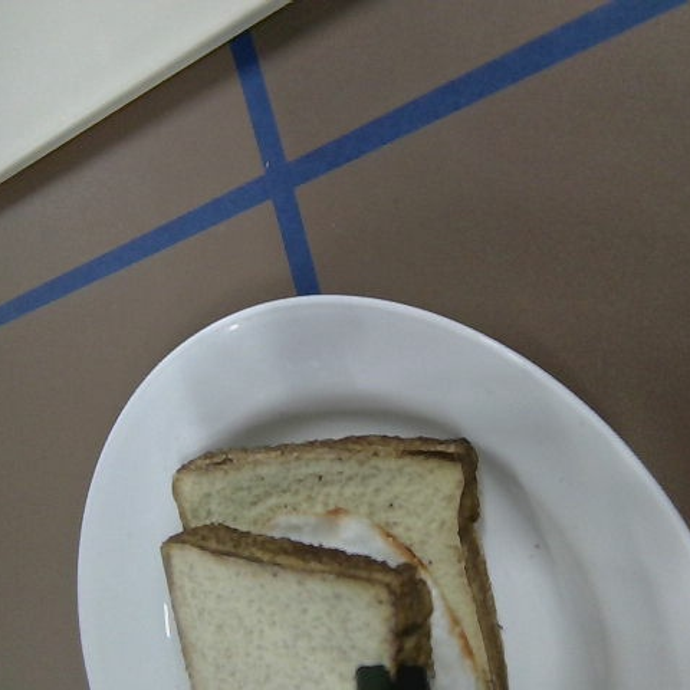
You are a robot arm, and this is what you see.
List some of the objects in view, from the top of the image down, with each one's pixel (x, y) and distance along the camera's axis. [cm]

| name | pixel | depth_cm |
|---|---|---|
| bread slice | [423, 492] | 19.7 |
| bread slice | [250, 610] | 17.8 |

